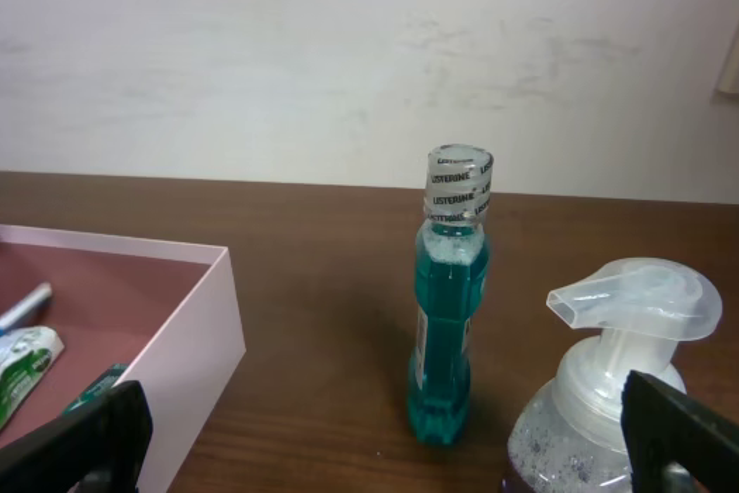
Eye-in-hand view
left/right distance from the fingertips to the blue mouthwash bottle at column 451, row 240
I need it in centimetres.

3.9 right

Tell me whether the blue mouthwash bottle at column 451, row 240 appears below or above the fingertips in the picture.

above

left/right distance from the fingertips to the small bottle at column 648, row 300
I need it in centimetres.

8.5 right

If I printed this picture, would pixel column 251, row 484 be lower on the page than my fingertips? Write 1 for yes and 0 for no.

1

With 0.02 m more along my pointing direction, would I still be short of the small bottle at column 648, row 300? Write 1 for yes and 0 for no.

1

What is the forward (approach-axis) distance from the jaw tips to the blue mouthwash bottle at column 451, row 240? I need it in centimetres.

12.5

